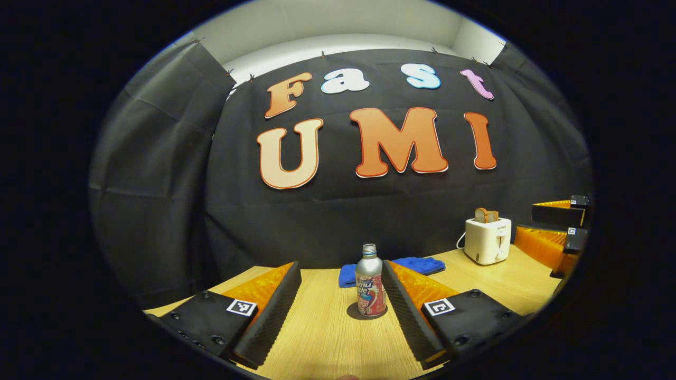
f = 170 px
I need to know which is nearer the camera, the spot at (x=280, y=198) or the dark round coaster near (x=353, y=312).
dark round coaster near (x=353, y=312)

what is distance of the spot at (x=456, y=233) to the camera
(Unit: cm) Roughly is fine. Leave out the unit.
57

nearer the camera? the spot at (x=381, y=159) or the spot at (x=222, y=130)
spot at (x=381, y=159)

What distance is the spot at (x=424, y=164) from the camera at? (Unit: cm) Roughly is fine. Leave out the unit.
57

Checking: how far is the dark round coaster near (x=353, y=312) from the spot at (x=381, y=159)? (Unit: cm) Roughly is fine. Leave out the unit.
55

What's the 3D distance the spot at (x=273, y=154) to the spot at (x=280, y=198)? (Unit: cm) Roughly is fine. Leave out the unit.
21

